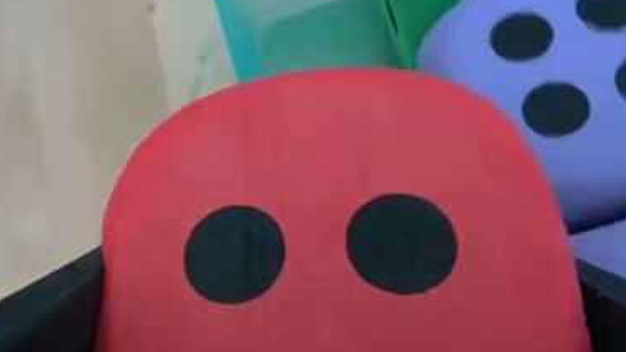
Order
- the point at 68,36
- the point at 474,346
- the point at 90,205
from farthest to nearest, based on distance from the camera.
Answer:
the point at 68,36
the point at 90,205
the point at 474,346

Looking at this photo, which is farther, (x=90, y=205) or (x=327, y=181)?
(x=90, y=205)

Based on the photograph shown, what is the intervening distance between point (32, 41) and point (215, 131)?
0.768ft

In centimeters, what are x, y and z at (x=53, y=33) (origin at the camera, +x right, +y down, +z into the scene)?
(-13.7, -7.5, 28.1)

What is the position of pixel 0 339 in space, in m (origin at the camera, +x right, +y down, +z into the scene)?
(-0.038, 0.020, 0.065)

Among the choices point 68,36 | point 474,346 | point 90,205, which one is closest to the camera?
point 474,346

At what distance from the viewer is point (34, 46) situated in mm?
279

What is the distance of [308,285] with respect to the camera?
8.3 cm

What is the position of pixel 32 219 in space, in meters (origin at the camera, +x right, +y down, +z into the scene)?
(-0.131, 0.020, 0.249)

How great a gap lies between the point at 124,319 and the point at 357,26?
0.683 ft

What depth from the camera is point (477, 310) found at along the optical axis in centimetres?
8.2

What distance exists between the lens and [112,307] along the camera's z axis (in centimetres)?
8.4

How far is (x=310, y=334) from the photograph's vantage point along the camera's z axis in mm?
80

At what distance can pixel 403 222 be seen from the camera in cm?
8.8

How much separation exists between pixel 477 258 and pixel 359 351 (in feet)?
0.075

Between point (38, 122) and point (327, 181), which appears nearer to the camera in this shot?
point (327, 181)

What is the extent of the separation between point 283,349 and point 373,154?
0.115 feet

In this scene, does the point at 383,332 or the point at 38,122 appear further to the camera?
the point at 38,122

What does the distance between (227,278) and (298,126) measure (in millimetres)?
29

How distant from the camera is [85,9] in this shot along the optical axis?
0.931 feet

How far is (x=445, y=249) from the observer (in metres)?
0.086

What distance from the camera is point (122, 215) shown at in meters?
0.091
